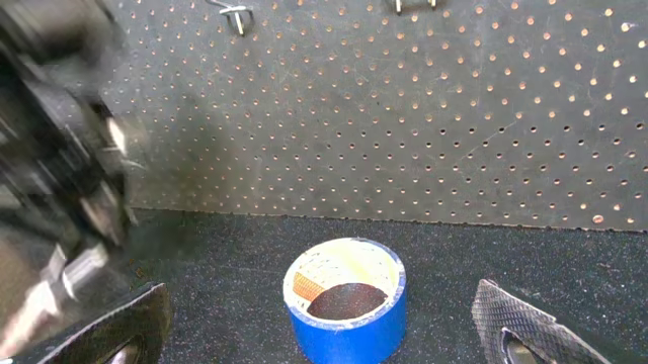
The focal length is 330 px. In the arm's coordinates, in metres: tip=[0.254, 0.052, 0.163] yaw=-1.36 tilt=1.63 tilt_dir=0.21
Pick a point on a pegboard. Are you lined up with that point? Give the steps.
Pegboard: pixel (425, 120)
Going straight down, the gripper lands: below the image
Offset right in the image ≈ 0.075 m
Offset up in the image ≈ 0.241 m
Image right, in the arm's axes = (cos(yaw), sin(yaw)) = (cos(-1.36), sin(-1.36)) = (0.209, -0.978)
Image up, in the arm's axes = (-sin(yaw), cos(yaw)) = (0.978, 0.209)
Move = offset right × image right + offset up × image up = 0.075 × (0.209, -0.978) + 0.241 × (0.978, 0.209) = (0.251, -0.023) m
Target = tip + move = (0.254, 0.052) + (0.251, -0.023) = (0.505, 0.029) m
Length of the move = √(0.251² + (-0.023)²) = 0.252 m
Lined up (within 0.02 m)? 0.252 ≥ 0.02, so no
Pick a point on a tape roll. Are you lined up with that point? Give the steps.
Tape roll: pixel (345, 297)
Going straight down, the gripper lands: below the image
Offset right in the image ≈ -0.011 m
Offset up in the image ≈ 0.125 m
Image right, in the arm's axes = (cos(yaw), sin(yaw)) = (cos(-1.36), sin(-1.36)) = (0.209, -0.978)
Image up, in the arm's axes = (-sin(yaw), cos(yaw)) = (0.978, 0.209)
Move = offset right × image right + offset up × image up = -0.011 × (0.209, -0.978) + 0.125 × (0.978, 0.209) = (0.120, 0.037) m
Target = tip + move = (0.254, 0.052) + (0.120, 0.037) = (0.374, 0.089) m
Length of the move = √(0.120² + 0.037²) = 0.126 m
Lined up (within 0.02 m)? 0.126 ≥ 0.02, so no
